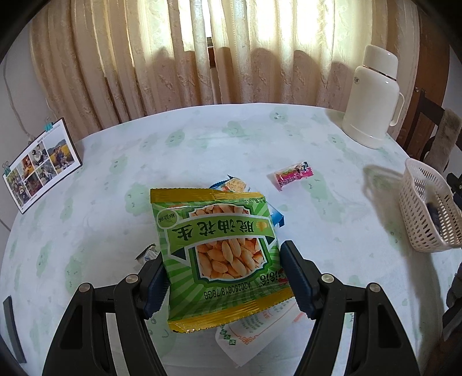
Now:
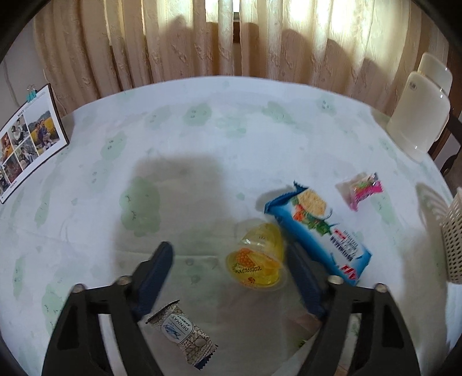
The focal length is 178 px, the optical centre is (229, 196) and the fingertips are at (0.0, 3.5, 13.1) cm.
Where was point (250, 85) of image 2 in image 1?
[215, 111]
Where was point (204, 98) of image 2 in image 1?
[181, 125]
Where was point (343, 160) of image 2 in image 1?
[282, 157]
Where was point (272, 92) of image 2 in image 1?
[232, 114]
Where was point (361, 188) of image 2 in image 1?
[284, 173]
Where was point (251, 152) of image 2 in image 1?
[208, 161]
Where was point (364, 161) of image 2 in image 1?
[305, 155]
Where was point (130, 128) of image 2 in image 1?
[129, 151]
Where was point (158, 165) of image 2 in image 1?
[149, 174]
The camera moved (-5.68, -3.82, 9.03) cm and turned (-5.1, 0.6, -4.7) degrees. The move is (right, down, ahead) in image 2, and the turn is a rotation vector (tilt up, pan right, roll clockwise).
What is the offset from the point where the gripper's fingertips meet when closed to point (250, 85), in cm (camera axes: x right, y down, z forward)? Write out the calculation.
Same point in image 1: (215, 111)
Lens distortion: too large to triangulate
Estimated depth ≈ 26.5 cm
Right of the camera ≈ 3.6 cm
Down from the camera ≈ -19.1 cm
From the fingertips = (right, down, depth) - fingertips = (3.6, -19.1, 26.5) - (0.0, 3.5, 13.1) = (3.6, -22.6, 13.4) cm
If I closed now, would that point be between the fingertips? no
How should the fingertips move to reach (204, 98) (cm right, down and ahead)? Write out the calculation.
Same point in image 1: (181, 125)
Lens distortion: too large to triangulate
Estimated depth ≈ 26.5 cm
Right of the camera ≈ -4.3 cm
Down from the camera ≈ -16.3 cm
From the fingertips = (right, down, depth) - fingertips = (-4.3, -16.3, 26.5) - (0.0, 3.5, 13.1) = (-4.3, -19.8, 13.4) cm
If I closed now, would that point be between the fingertips? no
